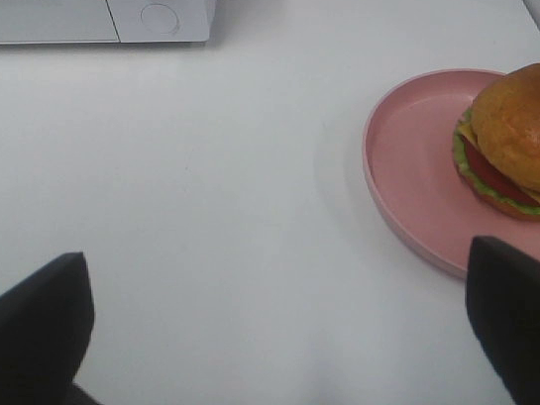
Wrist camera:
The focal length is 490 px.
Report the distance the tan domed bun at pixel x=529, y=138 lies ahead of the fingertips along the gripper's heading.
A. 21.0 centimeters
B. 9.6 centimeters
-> A. 21.0 centimeters
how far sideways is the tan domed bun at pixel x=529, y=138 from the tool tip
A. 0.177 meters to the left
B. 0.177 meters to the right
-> B. 0.177 meters to the right
